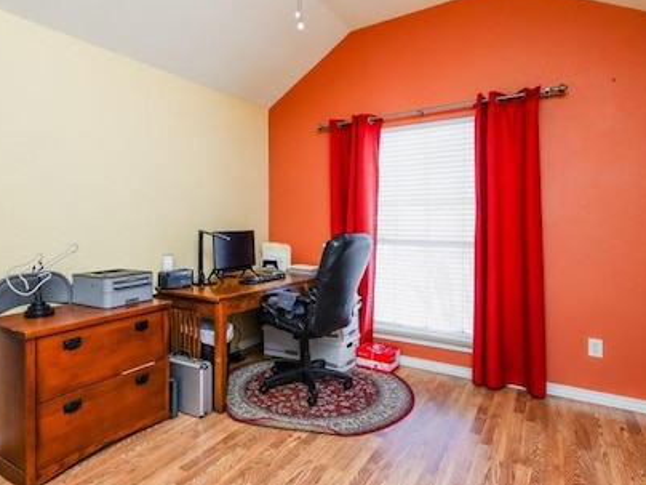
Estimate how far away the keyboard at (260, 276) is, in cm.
337.3
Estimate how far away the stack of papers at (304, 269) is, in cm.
370.6
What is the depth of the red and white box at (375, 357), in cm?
334.4
